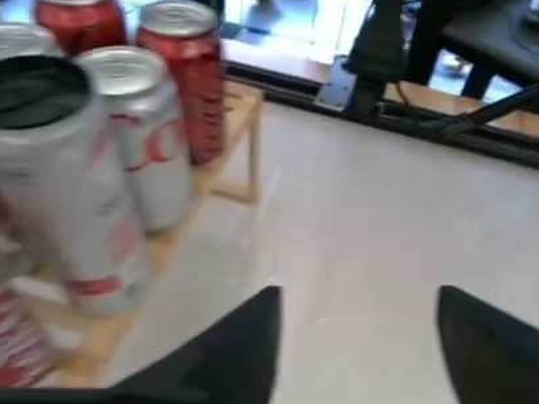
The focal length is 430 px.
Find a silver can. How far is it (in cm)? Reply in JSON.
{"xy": [127, 72], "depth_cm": 25.4}
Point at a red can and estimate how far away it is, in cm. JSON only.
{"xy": [78, 11], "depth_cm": 28.2}
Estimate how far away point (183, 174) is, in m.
0.31
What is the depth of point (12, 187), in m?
0.19
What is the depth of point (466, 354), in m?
0.09
